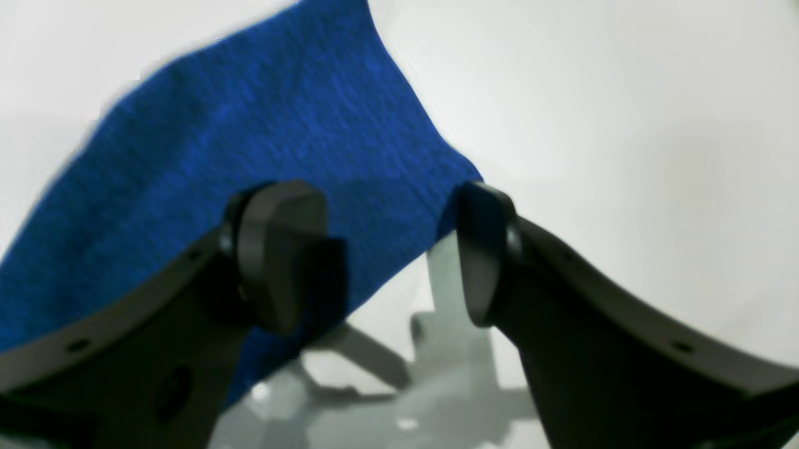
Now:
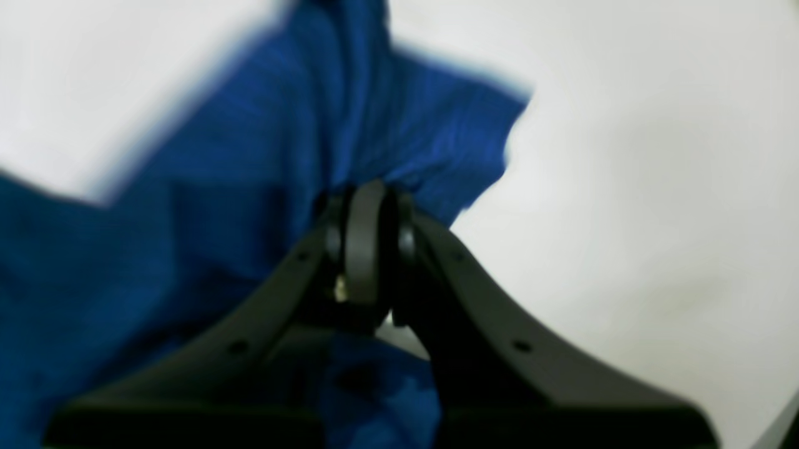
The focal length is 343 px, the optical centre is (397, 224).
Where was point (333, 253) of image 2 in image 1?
on the gripper
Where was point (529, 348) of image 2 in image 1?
on the gripper
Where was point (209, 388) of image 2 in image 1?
on the gripper
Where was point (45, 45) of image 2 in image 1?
out of view
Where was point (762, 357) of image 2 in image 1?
out of view
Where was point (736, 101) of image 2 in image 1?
[655, 195]
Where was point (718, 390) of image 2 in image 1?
out of view
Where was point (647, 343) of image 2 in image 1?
out of view
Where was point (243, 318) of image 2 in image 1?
on the gripper
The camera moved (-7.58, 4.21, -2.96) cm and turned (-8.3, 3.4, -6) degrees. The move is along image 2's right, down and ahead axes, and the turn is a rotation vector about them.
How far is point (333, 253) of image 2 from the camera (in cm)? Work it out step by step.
Same point in image 1: it moves with the camera, so can't triangulate
Depth ≈ 9.2 cm
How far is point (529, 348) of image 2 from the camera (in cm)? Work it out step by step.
Same point in image 1: it moves with the camera, so can't triangulate
Depth ≈ 5.9 cm
